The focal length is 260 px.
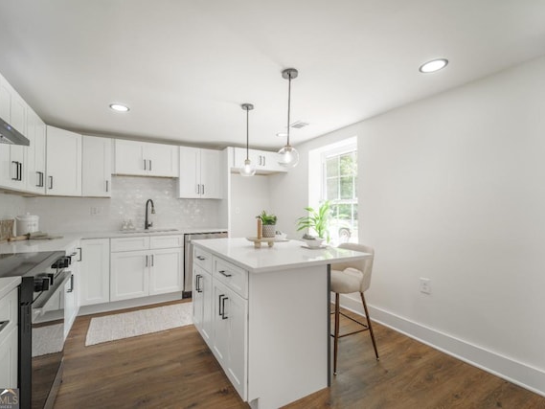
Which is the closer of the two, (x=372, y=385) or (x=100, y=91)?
(x=372, y=385)

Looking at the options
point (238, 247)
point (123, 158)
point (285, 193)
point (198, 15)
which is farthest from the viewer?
point (285, 193)

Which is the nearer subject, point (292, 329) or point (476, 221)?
point (292, 329)

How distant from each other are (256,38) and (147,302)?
11.1 feet

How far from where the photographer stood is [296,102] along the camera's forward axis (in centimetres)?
264

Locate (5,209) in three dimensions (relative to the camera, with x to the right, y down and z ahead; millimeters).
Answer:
(-2771, 50, 2594)

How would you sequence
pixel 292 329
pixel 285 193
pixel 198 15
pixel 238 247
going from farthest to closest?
pixel 285 193 > pixel 238 247 > pixel 292 329 > pixel 198 15

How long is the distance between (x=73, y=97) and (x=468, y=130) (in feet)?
11.8

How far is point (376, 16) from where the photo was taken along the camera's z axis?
1.48m

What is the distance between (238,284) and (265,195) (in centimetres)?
331

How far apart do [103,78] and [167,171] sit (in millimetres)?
1813

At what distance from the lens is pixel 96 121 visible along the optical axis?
3.08 m

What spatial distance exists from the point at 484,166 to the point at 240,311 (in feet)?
7.26

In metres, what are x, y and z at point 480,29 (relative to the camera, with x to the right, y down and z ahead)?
(1.23, -1.04, 1.58)

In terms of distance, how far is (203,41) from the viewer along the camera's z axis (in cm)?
165

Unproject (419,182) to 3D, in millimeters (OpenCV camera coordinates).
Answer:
(1442, -218, 2615)

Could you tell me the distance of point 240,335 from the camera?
63.2 inches

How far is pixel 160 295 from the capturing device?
352cm

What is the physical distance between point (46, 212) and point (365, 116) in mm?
4166

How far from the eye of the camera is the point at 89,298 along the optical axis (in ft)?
9.94

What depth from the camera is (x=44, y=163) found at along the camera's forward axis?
9.16ft

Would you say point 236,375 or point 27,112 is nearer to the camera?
point 236,375

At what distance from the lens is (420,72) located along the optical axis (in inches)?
81.6
